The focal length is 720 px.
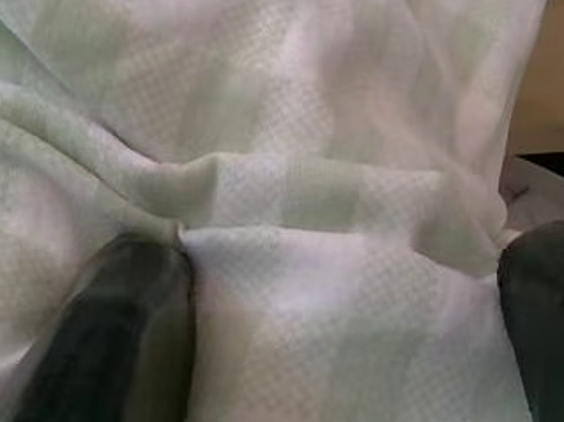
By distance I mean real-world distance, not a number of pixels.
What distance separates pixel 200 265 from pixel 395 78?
46 mm

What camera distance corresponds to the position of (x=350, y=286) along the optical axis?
88mm

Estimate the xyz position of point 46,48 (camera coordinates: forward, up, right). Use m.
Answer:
(0.091, 0.021, -0.030)

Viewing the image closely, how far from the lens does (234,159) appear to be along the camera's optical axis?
0.093m

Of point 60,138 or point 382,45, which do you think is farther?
point 382,45

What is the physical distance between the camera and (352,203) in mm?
95

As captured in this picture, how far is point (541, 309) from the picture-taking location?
8.2 cm

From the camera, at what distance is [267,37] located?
0.102m

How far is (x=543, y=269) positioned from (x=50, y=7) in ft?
0.226

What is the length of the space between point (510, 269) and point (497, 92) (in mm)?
49

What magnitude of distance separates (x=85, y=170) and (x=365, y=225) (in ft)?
0.123

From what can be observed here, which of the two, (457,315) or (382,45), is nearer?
(457,315)

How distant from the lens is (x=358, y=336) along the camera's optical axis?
3.43 inches

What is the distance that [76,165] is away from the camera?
9.4 centimetres

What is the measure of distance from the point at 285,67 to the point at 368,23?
0.020 meters

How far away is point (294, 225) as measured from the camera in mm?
94

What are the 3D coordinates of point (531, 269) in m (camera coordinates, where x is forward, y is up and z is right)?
(0.087, -0.007, 0.031)

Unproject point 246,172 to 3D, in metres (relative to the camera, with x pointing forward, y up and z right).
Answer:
(0.093, 0.005, -0.005)

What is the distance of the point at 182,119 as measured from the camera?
9.8 cm

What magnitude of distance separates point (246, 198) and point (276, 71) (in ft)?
0.067

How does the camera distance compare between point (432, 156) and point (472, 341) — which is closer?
point (472, 341)
